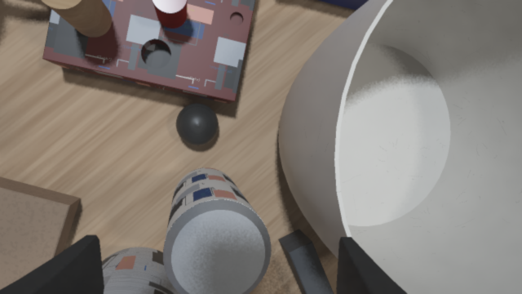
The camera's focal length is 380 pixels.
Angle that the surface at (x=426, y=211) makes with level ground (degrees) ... 76
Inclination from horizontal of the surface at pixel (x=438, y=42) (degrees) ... 79
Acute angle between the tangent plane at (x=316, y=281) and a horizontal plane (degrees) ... 0
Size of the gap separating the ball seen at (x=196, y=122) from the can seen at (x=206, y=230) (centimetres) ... 2
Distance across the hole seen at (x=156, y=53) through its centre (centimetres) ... 2
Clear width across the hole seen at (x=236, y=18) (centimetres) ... 1
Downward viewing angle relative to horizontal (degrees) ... 78
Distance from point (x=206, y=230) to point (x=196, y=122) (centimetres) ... 11
